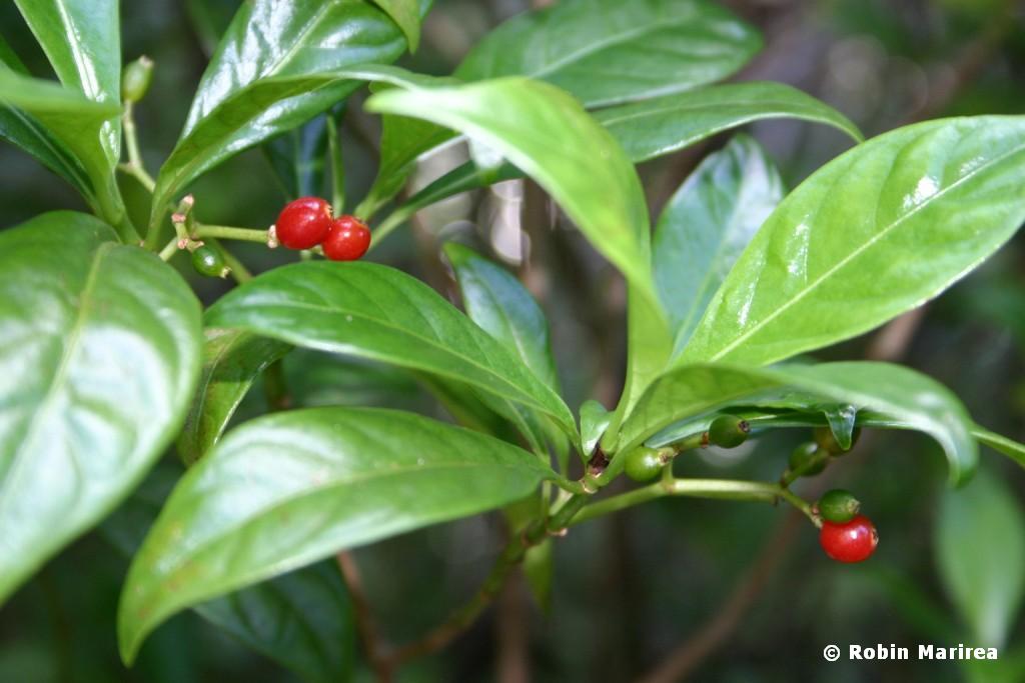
What depth does the camera see the pair of red berries @ (x=322, y=229) at?
A: 69.4 cm
B: 14.9 cm
C: 24.9 cm
D: 41.5 cm
C
From the viewpoint of this shot, is the cluster of berries @ (x=803, y=462) under 18 cm away?
A: No
B: Yes
A
Tell me if the point at (x=6, y=359) is farther away than the point at (x=672, y=222).
A: No
B: Yes
A
For the point at (x=335, y=20) and the point at (x=39, y=242), whose distance to the camera is larger?
A: the point at (x=335, y=20)
B: the point at (x=39, y=242)
A
